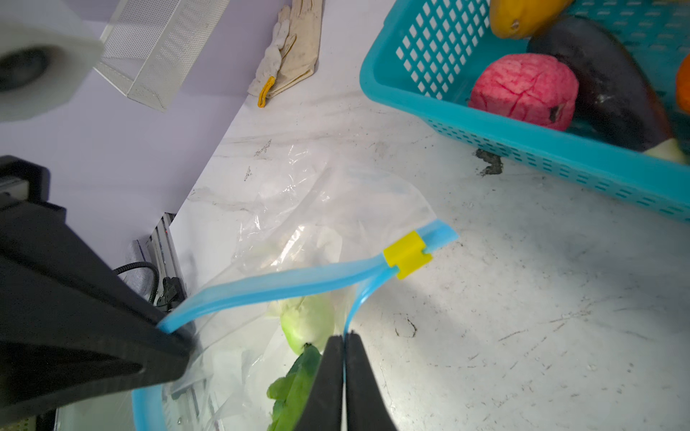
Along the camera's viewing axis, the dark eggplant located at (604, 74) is 0.17 m out.
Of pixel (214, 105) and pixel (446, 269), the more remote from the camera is pixel (214, 105).
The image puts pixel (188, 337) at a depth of 0.10 m.
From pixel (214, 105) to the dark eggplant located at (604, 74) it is 0.65 m.
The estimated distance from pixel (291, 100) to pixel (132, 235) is 0.53 m.
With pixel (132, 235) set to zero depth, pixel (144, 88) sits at -0.24 m.
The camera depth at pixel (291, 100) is 0.45 m.
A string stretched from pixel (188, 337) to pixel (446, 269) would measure 0.20 m.
